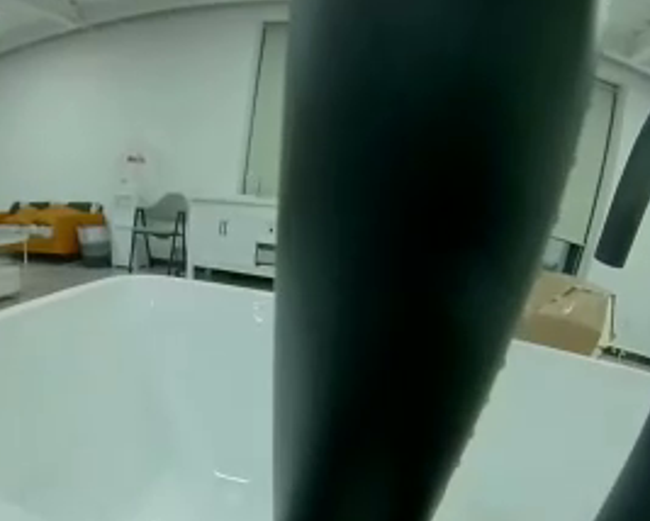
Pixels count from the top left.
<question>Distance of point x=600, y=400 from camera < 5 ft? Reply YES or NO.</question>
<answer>YES</answer>
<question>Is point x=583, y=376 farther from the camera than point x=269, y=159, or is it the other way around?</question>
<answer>point x=269, y=159</answer>
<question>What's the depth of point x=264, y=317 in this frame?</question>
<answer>2.6 ft</answer>
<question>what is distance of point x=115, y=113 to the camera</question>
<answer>12.6 ft</answer>
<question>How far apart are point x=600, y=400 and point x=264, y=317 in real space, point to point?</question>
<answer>2.6 ft</answer>
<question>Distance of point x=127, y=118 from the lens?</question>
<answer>12.5 ft</answer>
